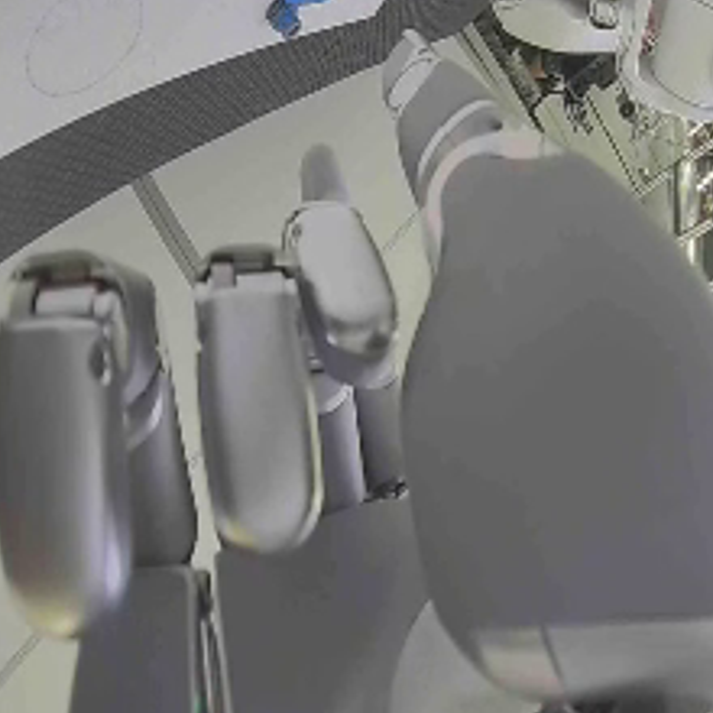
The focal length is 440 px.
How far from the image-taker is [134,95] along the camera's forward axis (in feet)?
0.82

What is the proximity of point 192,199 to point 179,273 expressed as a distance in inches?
7.08

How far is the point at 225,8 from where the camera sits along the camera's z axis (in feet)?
0.78

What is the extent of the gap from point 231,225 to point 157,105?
948mm

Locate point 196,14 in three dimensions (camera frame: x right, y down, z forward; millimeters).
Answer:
(-105, -158, 223)

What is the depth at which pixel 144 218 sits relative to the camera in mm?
1053

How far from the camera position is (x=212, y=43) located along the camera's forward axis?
261 millimetres

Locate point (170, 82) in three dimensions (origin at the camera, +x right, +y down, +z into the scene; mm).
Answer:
(-136, -144, 267)

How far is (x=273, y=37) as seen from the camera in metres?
0.31

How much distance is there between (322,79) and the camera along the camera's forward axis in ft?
1.57

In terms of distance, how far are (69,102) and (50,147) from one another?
0.04m

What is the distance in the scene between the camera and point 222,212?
1196mm

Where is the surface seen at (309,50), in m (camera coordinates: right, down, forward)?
(-0.054, -0.237, 0.384)

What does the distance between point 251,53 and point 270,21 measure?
0.04 meters

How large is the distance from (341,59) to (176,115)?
0.772 feet

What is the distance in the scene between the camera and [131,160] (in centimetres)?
31.6

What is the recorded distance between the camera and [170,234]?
1091mm
